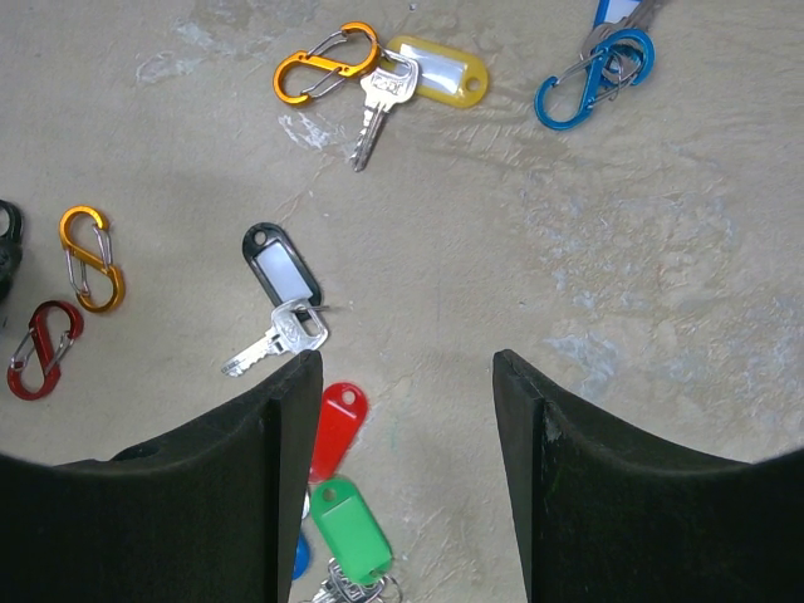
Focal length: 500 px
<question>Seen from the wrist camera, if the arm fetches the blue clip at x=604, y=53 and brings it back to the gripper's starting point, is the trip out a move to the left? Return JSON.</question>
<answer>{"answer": "no"}</answer>
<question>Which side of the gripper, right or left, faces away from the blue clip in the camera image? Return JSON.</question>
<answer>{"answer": "left"}</answer>
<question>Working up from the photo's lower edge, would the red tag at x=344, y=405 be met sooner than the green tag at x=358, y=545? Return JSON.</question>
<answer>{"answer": "no"}</answer>
